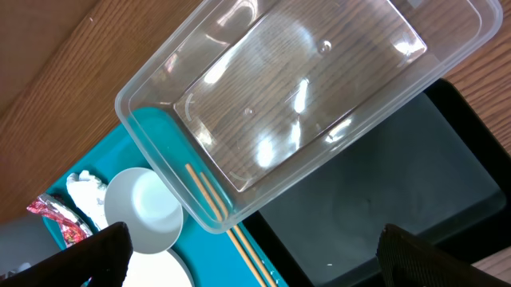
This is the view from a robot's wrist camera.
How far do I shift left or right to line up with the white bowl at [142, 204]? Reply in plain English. From here, 16.4 cm left.
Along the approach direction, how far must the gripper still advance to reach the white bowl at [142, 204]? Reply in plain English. Something like 23.4 cm.
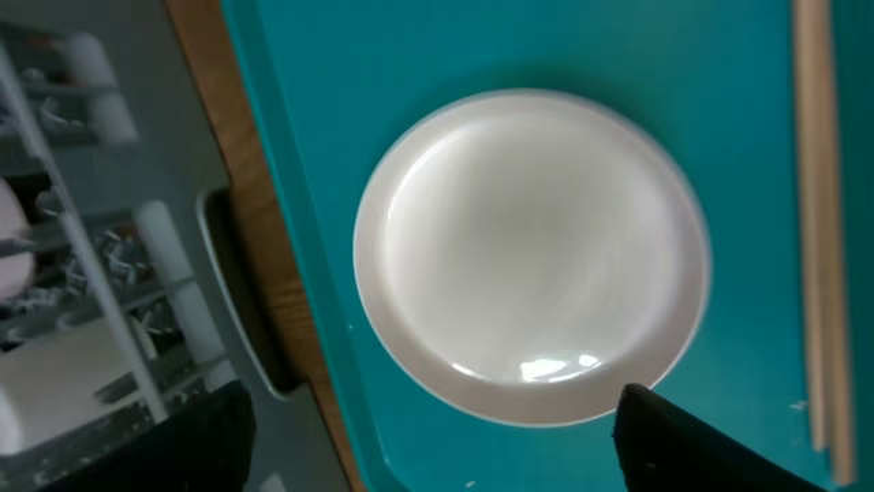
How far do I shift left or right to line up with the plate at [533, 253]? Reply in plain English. From here, 5.5 cm right.
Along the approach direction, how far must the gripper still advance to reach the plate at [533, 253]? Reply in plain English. Something like 15.3 cm.
